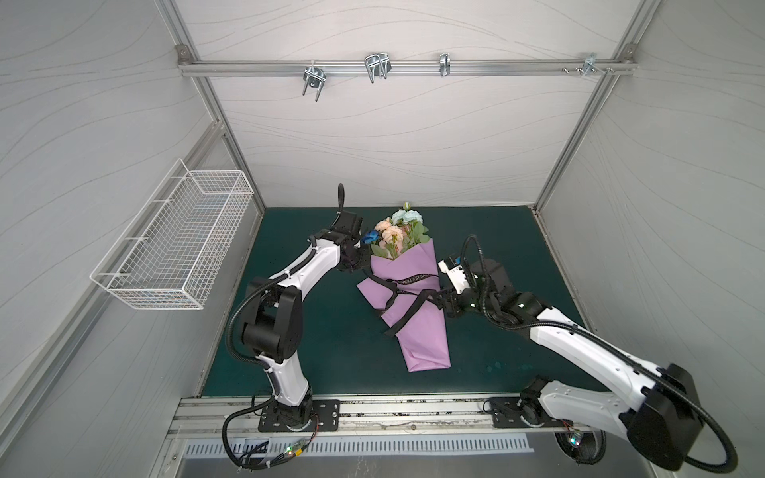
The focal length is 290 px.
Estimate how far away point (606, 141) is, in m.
0.904
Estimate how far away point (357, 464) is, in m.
0.690
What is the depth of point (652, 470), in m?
0.691
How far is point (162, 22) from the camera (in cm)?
72.9
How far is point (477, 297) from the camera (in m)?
0.666
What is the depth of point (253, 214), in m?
1.231
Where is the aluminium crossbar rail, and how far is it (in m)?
(189, 68), 0.789 m
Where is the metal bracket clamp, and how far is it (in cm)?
(445, 66), 80.1 cm
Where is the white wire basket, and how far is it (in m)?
(191, 236), 0.727 m
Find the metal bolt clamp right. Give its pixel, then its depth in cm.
(589, 62), 78.3 cm
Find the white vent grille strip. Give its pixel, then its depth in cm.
(315, 447), 71.2 cm
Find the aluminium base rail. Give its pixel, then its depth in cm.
(396, 414), 76.5 cm
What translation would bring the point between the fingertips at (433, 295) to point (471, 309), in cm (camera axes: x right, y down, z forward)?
7.2, 0.8, -11.4
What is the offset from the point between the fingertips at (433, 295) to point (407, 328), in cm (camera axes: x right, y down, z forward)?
-6.7, 10.7, 6.0
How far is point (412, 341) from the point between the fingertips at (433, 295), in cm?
16.8
